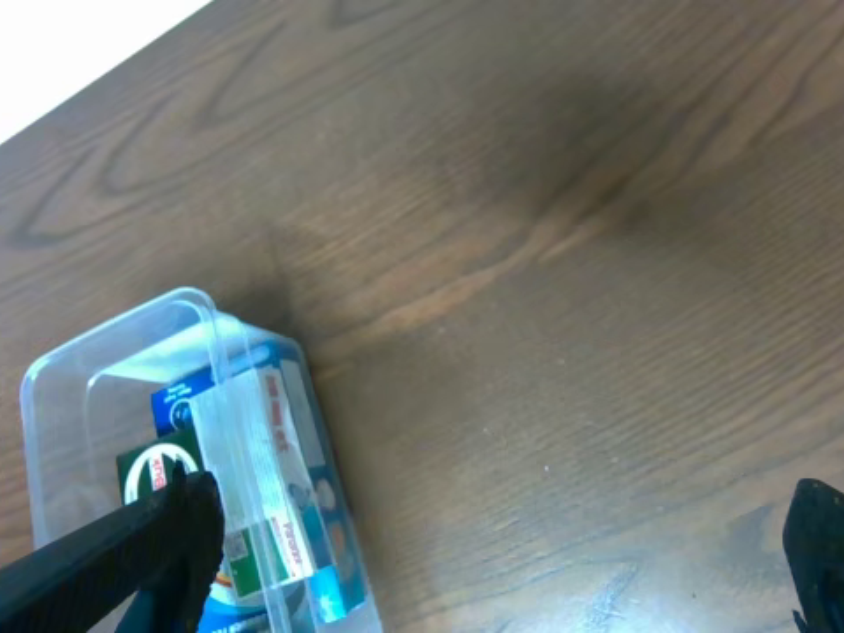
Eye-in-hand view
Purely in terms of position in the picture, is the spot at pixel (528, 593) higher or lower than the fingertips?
Lower.
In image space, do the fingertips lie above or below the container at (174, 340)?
Below.
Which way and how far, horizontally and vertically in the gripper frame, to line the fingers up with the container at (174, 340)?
0.189 m to the left, 0.077 m down.
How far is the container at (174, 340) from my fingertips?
0.297 m.
